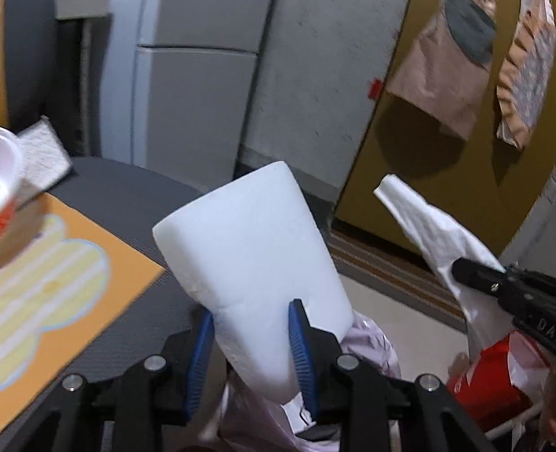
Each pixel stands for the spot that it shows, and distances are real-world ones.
### Straight-line distance, point 132,110 to point 182,365? Round it. Write numbers in words.
Sixty-one centimetres

### Can you tell how far point 182,365 is from the camera? Round it. Write numbers in words.
Seven centimetres

### Tell me how far into the scene point 132,110 sits, measured from the camera. Round it. Write numbers in words.
Fifty-two centimetres

### Tell me the distance from the viewpoint to point 224,158. Round it. Write numbers in words.
Ninety-seven centimetres

